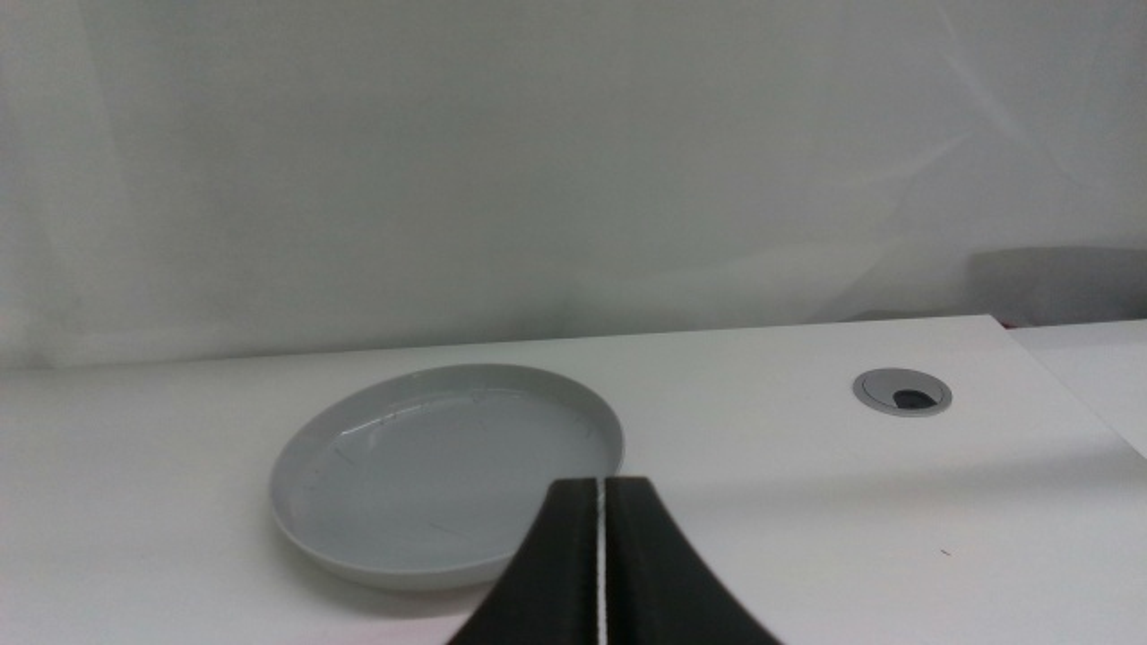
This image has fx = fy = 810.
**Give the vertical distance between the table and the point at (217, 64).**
Measured up from the table, the point at (217, 64) is at 20.9cm.

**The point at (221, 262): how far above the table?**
The point at (221, 262) is 7.8cm above the table.

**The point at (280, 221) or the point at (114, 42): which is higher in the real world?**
The one that's higher is the point at (114, 42).

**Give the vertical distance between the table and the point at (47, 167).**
Measured up from the table, the point at (47, 167) is at 15.1cm.

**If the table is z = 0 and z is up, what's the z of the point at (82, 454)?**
Measured up from the table, the point at (82, 454) is at 0.0cm.

